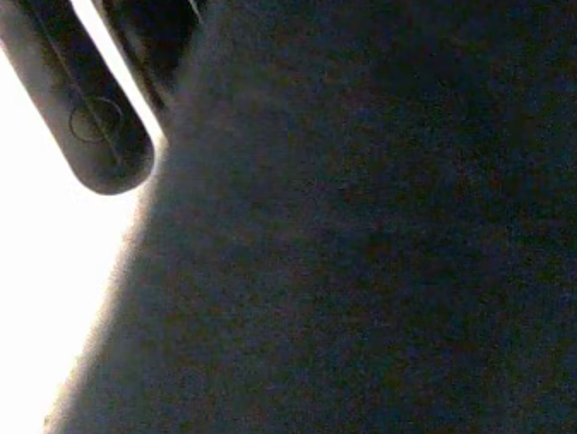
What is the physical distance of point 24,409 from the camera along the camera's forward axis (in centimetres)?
50.6

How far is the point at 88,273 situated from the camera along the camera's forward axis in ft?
1.80

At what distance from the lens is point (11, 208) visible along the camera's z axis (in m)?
0.54

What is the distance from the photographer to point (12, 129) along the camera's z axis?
55.7 centimetres

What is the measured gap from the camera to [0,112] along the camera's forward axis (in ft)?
1.83

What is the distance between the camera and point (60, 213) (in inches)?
21.82

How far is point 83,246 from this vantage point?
0.55 m
